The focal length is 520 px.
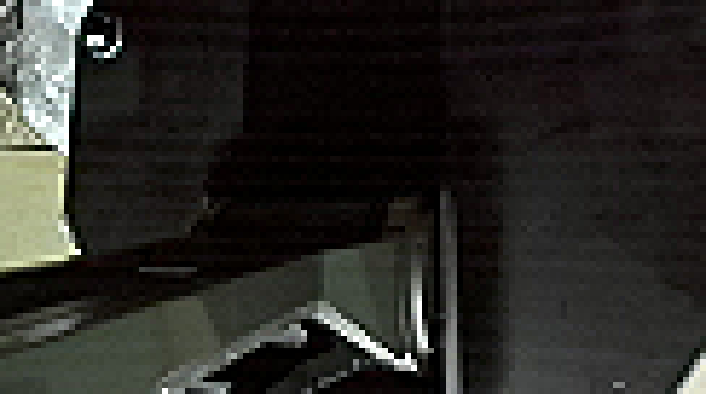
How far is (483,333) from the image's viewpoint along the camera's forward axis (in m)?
0.40

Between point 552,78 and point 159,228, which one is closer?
point 552,78

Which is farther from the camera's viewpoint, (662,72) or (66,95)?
(66,95)

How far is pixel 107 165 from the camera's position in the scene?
1.803 feet

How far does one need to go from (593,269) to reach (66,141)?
63.5cm

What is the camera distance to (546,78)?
0.39 metres

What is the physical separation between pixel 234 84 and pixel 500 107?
24.9cm

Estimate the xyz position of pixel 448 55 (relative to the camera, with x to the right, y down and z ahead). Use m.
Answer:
(0.075, -0.111, 0.410)

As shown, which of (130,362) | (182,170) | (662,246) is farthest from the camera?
(182,170)

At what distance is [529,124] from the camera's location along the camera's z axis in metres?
0.39

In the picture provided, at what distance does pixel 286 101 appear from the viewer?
1.555 ft

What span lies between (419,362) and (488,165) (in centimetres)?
15.5

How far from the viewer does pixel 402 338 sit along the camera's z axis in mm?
363

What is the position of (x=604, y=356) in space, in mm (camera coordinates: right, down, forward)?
(178, 113, 371)

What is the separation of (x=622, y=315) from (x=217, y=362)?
1.008ft

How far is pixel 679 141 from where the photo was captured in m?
0.36

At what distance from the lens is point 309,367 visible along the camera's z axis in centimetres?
27.0
